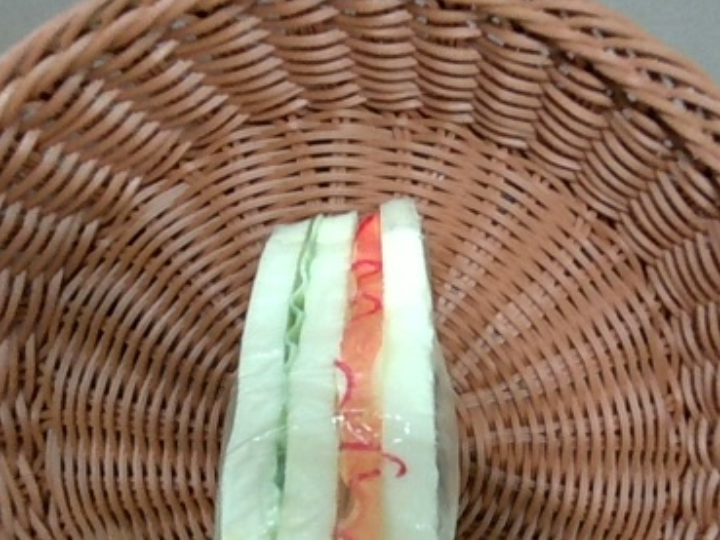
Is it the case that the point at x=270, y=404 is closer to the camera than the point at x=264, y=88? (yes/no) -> Yes.
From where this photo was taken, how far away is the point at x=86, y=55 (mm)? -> 216
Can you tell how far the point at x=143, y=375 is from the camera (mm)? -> 261
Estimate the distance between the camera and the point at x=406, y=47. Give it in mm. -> 226
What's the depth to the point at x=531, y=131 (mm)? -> 238
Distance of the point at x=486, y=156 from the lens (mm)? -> 251
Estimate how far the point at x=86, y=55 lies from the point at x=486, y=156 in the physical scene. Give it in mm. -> 121
